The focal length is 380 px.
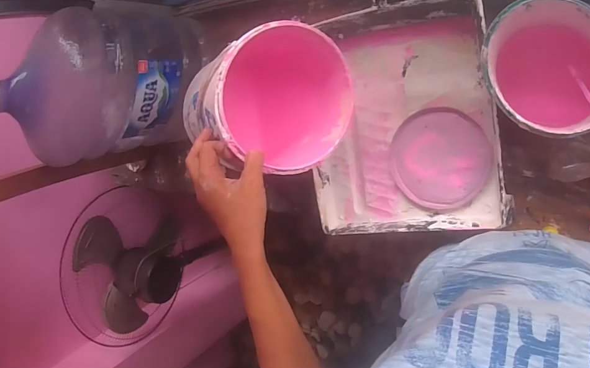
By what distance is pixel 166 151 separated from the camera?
832 millimetres

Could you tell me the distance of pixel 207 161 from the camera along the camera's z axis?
1.300 ft

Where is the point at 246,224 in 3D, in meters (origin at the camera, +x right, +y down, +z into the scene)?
(-0.048, 0.039, 0.375)

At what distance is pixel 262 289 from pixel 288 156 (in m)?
0.255

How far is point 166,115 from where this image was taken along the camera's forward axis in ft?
2.096

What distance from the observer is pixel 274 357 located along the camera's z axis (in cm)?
36.1

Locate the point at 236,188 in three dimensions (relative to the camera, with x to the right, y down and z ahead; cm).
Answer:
(-6.0, 0.3, 38.4)

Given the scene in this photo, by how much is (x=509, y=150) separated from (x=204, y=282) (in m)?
1.101

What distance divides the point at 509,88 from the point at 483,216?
0.616 ft

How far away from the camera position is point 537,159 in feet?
1.577

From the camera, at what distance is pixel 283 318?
374mm

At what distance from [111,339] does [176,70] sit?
2.733 feet

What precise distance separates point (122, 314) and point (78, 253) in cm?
26.8

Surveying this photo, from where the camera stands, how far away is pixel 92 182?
93.9cm

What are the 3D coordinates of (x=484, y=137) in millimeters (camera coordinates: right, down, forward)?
(255, -70, 478)

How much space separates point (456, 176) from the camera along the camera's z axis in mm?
505

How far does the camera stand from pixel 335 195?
2.039 feet
